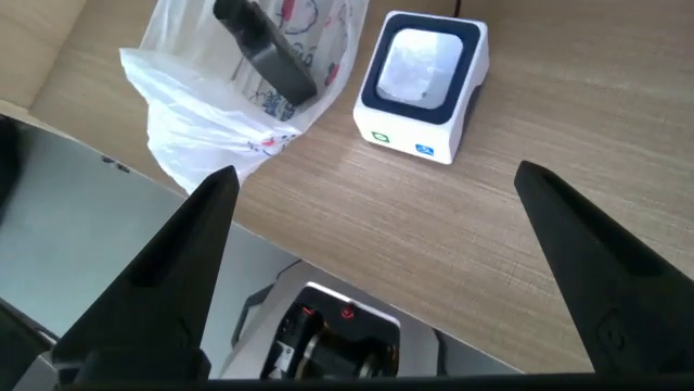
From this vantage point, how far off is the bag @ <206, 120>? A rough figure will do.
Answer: 14 inches.
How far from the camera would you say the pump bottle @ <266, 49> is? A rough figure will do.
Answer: 13 inches.
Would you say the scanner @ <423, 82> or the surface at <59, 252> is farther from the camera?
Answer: The surface at <59, 252>.
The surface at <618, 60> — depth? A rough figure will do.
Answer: 13 inches.
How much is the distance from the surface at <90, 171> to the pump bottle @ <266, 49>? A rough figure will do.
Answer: 69 inches.
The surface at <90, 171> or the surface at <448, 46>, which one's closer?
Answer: The surface at <448, 46>.
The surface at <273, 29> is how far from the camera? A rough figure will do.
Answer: 14 inches.
